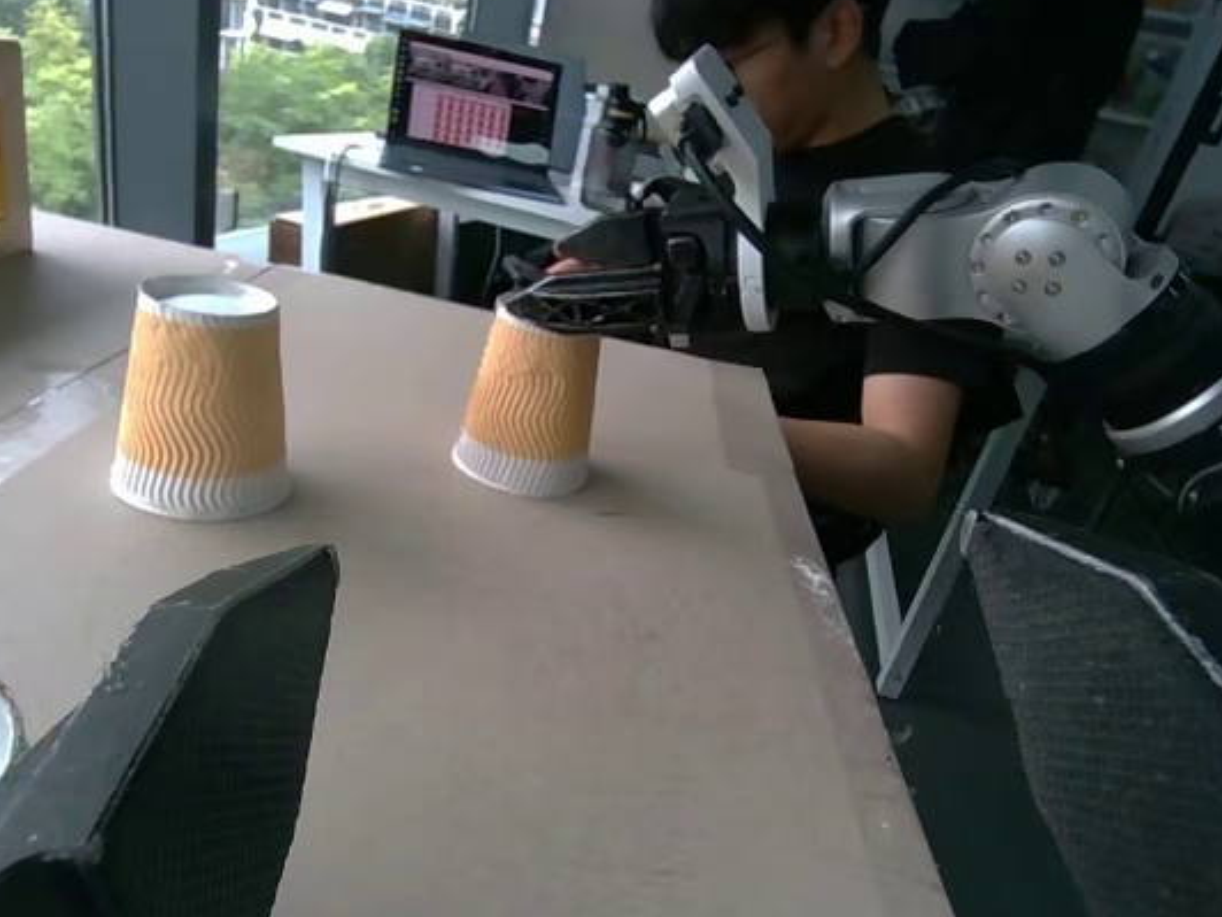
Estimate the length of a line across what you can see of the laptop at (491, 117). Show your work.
Actual span ~ 26.6 cm
Opposite edges: (394, 98), (554, 130)
Apparent span = sqrt((554 - 394)**2 + (130 - 98)**2) = 163 px
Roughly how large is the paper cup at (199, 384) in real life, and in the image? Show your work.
Actual span ~ 10.0 cm
Opposite edges: (199, 276), (199, 518)
Apparent span = 518 - 276 = 242 px
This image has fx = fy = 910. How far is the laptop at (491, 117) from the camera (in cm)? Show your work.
Distance from the camera = focal length * actual span / apparent span = 910 * 26.6 / 163 = 148.5 cm
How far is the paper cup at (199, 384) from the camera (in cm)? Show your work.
Distance from the camera = focal length * actual span / apparent span = 910 * 10.0 / 242 = 37.6 cm
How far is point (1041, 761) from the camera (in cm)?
8.8
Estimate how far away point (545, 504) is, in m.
0.442
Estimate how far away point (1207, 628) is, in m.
0.067
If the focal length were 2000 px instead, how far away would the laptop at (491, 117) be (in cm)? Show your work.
Distance from the camera = focal length * actual span / apparent span = 2000 * 26.6 / 163 = 326.4 cm
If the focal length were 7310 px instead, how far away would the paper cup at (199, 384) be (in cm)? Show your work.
Distance from the camera = focal length * actual span / apparent span = 7310 * 10.0 / 242 = 302.1 cm
